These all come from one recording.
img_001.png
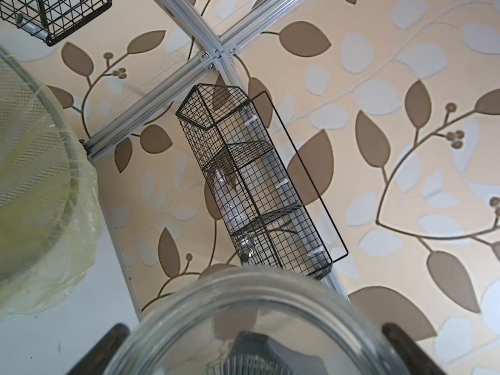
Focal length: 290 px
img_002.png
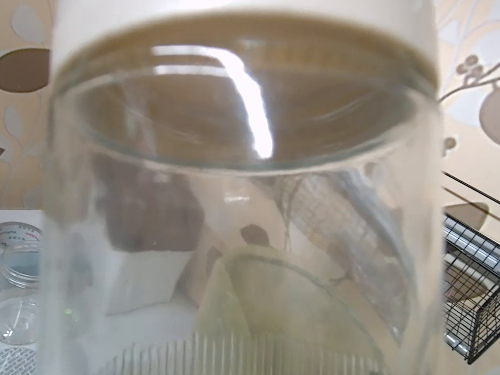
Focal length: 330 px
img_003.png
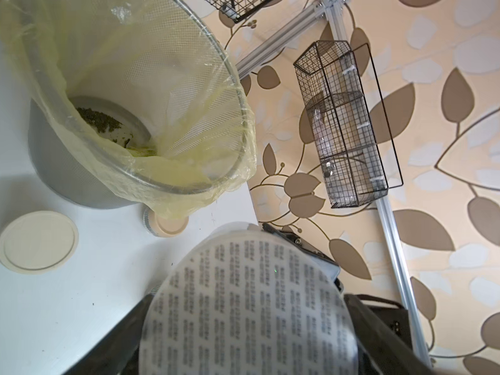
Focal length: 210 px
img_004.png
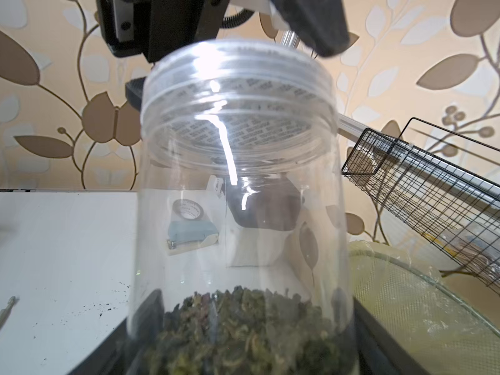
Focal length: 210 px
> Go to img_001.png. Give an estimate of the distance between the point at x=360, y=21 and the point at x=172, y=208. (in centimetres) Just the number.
56.6
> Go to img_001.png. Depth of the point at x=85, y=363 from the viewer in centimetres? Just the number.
7.6
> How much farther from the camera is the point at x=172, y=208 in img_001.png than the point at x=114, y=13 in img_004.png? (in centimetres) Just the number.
56.2
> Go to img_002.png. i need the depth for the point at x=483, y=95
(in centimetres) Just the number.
49.1
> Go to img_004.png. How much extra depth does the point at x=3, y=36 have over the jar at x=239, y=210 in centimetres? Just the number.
36.5
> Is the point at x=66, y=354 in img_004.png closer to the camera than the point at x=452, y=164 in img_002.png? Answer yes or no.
Yes
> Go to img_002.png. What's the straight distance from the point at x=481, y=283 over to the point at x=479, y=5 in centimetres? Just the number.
36.8
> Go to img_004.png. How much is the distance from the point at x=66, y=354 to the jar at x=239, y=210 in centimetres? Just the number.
43.7
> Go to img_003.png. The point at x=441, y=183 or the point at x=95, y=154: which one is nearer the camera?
point at x=95, y=154
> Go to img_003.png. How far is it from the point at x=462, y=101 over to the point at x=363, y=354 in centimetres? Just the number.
63.4
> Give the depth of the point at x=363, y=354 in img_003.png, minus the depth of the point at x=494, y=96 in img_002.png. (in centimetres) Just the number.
-42.2
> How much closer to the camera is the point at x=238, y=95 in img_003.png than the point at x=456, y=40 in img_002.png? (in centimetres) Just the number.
15.7
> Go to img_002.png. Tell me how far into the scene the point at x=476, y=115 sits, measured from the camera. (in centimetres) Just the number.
49.3
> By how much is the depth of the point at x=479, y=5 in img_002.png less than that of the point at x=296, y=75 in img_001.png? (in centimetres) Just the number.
9.4
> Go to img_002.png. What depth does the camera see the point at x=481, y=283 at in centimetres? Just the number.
46.9
